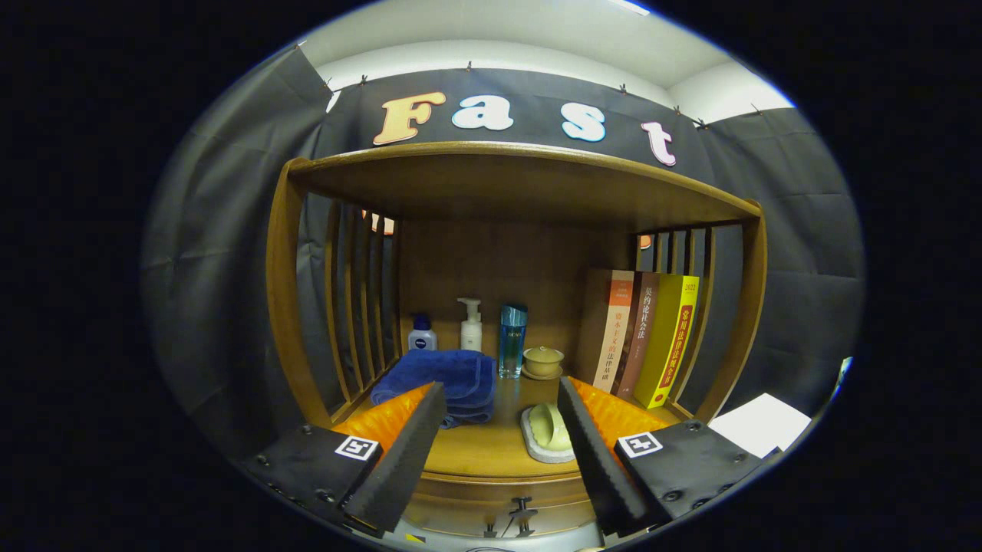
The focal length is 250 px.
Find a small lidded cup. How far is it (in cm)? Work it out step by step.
Position in the image: (543, 360)
Edge pixels: (523, 361), (562, 364)
Size in pixels = √((562 − 523)² + (364 − 361)²) = 39 px
Real size ≈ 7.8 cm
Distance from the camera = focal length × real size ÷ size in pixels = 250 × 7.8 ÷ 39 = 50.0 cm
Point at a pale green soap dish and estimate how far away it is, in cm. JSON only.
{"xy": [548, 433], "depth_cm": 26.3}
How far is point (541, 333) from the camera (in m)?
0.540
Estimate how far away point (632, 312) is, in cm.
38.4
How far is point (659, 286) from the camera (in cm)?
36.4
